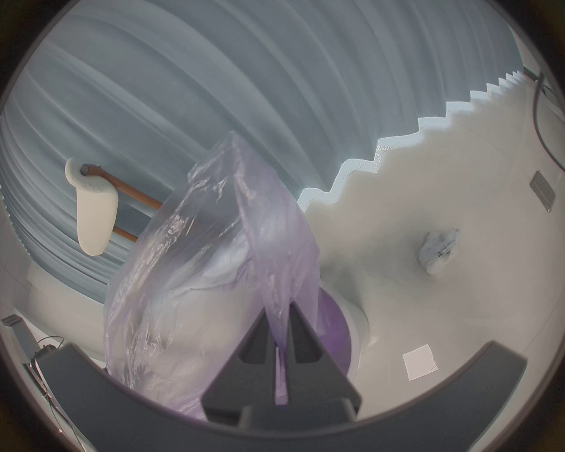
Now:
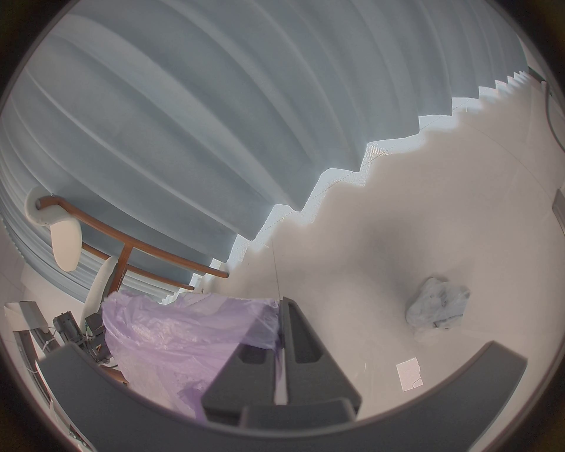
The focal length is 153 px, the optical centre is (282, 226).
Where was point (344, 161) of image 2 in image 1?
[361, 152]
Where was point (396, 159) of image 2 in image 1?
[401, 151]
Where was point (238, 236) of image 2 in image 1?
[269, 218]
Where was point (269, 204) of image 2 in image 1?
[300, 188]
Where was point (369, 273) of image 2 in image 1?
[387, 231]
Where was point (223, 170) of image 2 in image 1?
[267, 157]
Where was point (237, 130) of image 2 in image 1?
[290, 125]
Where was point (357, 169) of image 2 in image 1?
[371, 159]
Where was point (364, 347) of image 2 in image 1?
[391, 284]
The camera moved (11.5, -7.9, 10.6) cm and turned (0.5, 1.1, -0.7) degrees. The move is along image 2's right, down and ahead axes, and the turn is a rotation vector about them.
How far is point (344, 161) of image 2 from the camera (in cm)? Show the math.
Match in image 1: (361, 152)
Lens distortion: too large to triangulate
Depth by eye ≈ 41.1 cm
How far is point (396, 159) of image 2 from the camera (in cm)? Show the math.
Match in image 1: (401, 151)
Lens distortion: too large to triangulate
Depth by eye ≈ 37.5 cm
